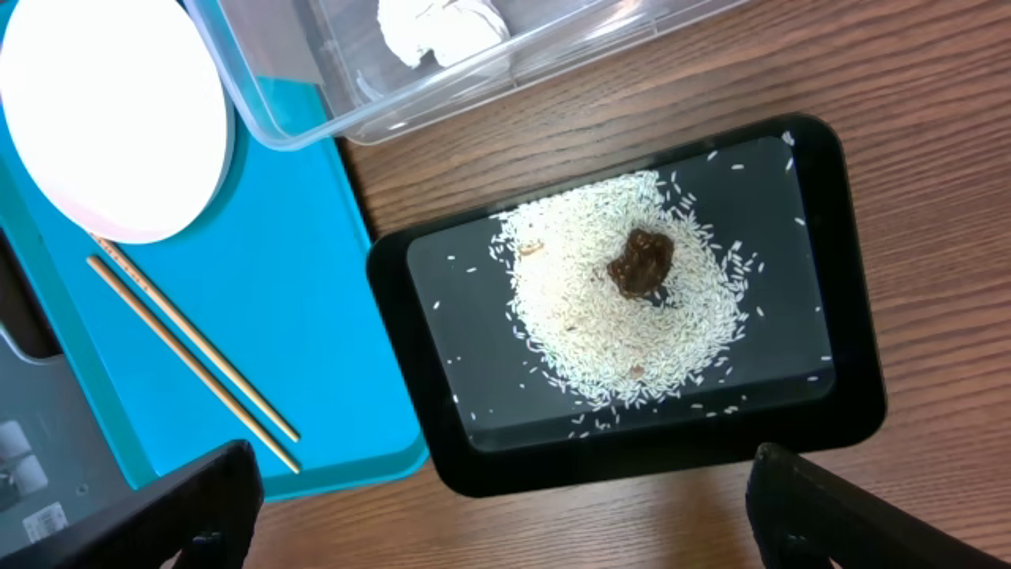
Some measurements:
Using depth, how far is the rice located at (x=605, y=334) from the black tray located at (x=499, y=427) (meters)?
about 0.106 m
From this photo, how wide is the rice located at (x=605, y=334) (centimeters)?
about 13.0 cm
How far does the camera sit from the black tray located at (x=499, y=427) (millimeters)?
about 371 mm
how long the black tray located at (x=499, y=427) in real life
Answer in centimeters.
about 27.6 cm
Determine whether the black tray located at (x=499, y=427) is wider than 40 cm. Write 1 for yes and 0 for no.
0
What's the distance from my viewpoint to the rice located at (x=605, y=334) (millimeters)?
about 335 mm
